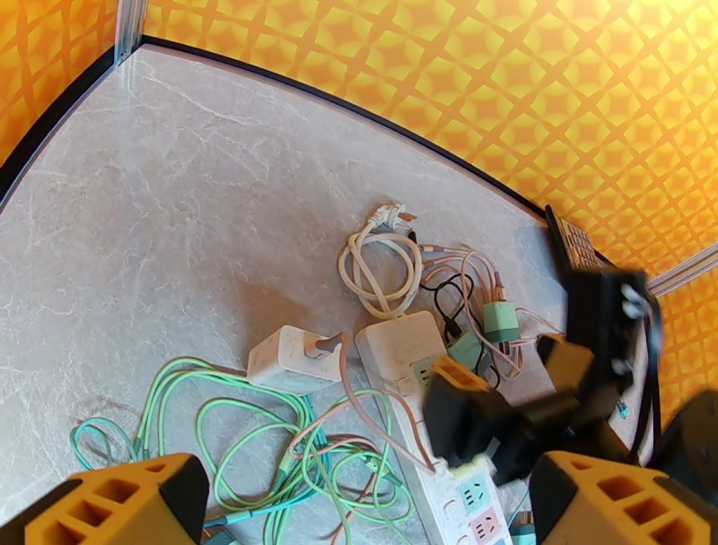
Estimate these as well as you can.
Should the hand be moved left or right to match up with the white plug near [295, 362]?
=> Left.
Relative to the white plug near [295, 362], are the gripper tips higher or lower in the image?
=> Lower.
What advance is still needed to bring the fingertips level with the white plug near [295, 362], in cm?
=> 13.8 cm.
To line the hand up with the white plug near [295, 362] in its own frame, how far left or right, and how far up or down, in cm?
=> Left 4.6 cm, down 7.3 cm.
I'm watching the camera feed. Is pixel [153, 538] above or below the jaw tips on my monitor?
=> Below.
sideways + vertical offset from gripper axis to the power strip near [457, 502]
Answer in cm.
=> Right 8.5 cm, down 22.7 cm.
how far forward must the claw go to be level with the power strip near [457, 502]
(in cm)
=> 11.4 cm.
